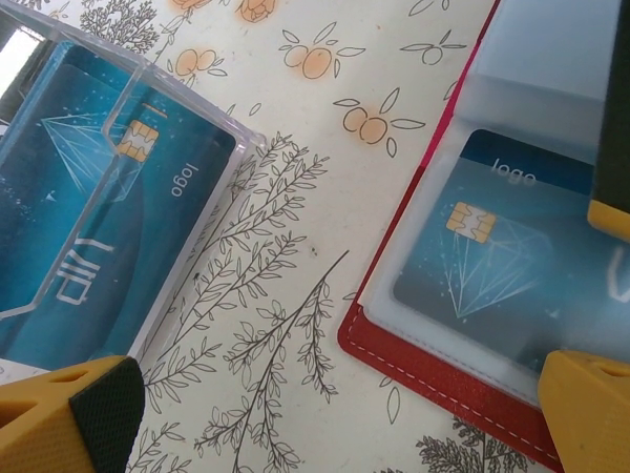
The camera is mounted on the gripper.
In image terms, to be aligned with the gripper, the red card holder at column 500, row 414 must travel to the left.
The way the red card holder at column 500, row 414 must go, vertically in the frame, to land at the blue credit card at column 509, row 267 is up.
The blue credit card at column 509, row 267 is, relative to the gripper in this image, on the right.
